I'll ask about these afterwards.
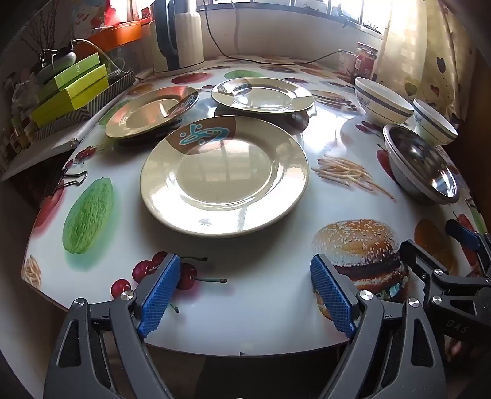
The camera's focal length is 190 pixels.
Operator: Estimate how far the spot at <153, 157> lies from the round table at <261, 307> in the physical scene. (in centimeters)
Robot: About 15.9 cm, straight-line.
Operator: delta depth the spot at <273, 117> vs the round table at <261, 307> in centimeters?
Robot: Close to 11.7 cm.
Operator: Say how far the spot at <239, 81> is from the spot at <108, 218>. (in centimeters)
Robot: Just about 28.0 cm.
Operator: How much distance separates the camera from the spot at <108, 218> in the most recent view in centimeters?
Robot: Roughly 14.0 cm.
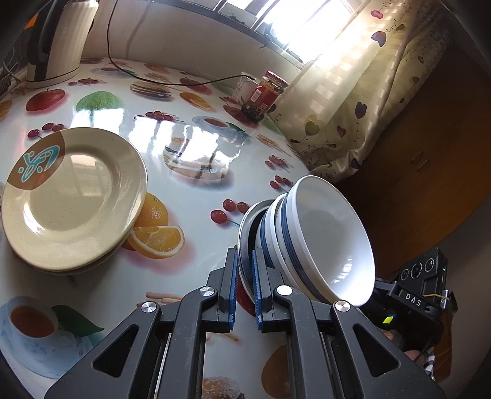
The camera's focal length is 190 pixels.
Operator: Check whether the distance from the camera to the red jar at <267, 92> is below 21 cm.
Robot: No.
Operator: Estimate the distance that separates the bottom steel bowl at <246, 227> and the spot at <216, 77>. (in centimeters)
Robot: About 59.2 cm, straight-line.
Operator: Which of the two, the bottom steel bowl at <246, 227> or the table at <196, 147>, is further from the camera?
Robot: Looks like the table.
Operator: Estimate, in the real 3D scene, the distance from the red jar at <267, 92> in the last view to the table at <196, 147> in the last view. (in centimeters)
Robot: The distance is about 26.1 cm.
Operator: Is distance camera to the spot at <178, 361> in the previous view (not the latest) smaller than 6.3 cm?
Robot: No.
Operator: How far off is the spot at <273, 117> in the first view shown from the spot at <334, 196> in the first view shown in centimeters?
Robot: I get 13.3 cm.
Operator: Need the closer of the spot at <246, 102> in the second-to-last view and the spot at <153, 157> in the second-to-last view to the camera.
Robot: The spot at <153, 157> in the second-to-last view is in front.
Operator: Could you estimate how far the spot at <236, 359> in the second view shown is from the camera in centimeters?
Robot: 12.7 cm.
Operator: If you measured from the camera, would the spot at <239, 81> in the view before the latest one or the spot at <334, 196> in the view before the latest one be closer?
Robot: The spot at <334, 196> in the view before the latest one is in front.
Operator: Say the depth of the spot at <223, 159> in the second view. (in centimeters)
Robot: About 28.3 cm from the camera.
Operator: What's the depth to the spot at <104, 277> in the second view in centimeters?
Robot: About 11.1 cm from the camera.
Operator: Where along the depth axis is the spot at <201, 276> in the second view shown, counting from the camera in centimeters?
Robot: Maybe 16.2 cm.
